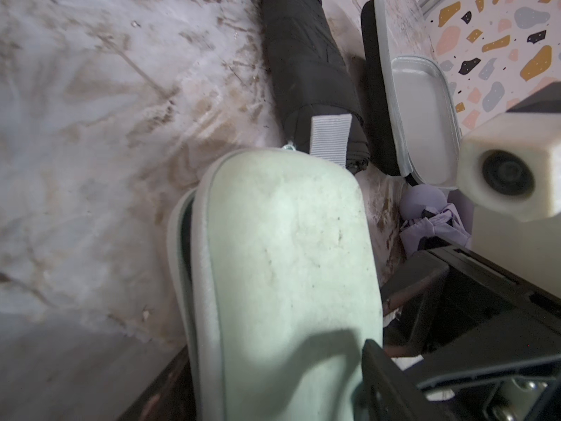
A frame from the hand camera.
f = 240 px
depth of the surface at (296,135)
a: 22.8 cm
b: 9.3 cm
c: 14.5 cm
=> c
nearer the camera? the black umbrella located at (307,73) or the lilac umbrella located at (423,214)
a: the black umbrella
b: the lilac umbrella
=> a
How far away does the open black case located at (420,120) sit from the point where this was shot?
a: 31.2 cm
b: 62.8 cm
=> a
Say the depth of the surface at (21,26).
a: 8.7 cm
b: 17.1 cm
c: 4.4 cm
d: 33.5 cm
=> a
